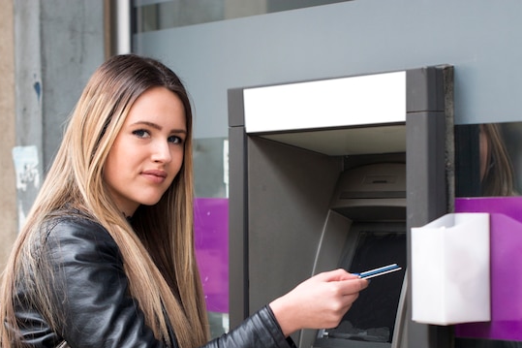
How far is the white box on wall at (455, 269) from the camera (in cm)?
192.2
